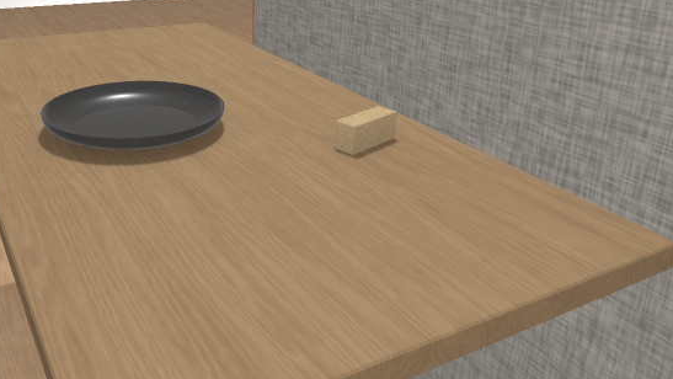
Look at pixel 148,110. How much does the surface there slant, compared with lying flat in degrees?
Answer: 1 degree
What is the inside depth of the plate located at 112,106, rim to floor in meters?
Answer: 0.028m
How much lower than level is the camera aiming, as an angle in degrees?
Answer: 26 degrees
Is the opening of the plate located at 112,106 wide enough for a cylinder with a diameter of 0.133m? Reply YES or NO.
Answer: YES
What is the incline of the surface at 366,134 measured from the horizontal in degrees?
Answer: 90 degrees
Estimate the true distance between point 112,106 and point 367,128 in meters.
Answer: 0.385m
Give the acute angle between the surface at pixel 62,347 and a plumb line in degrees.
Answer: 90 degrees
